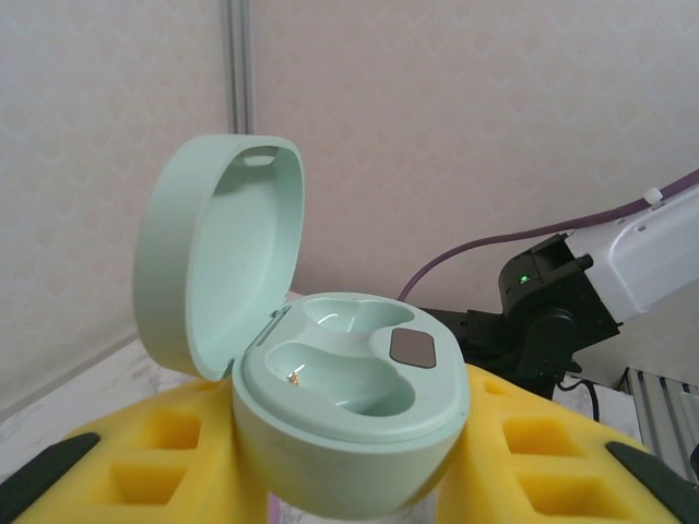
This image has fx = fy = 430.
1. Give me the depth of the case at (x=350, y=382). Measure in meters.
0.083 meters
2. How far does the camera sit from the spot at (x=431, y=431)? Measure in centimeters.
6.8 centimeters
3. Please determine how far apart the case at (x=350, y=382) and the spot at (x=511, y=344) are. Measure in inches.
10.2 inches
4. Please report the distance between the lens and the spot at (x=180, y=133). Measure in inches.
27.1 inches
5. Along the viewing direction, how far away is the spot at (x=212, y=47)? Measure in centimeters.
70.6 centimeters
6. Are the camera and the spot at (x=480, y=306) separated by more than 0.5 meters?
yes
